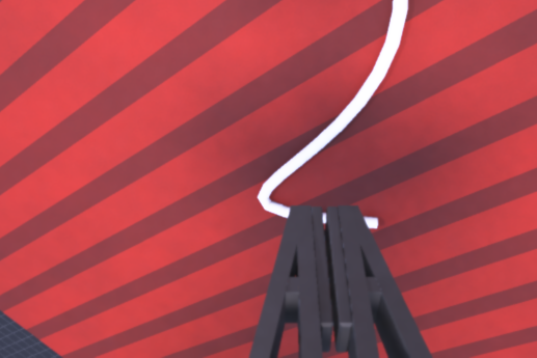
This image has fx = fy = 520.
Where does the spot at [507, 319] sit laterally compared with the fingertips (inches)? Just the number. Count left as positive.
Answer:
-5.2
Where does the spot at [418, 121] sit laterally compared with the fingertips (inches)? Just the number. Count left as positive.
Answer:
-2.3
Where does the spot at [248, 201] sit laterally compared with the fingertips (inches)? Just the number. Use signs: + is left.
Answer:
1.0
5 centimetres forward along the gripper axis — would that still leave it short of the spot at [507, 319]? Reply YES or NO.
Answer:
YES
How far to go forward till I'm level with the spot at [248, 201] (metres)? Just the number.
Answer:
0.136
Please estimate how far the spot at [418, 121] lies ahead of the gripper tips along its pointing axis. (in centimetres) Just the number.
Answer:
12.6
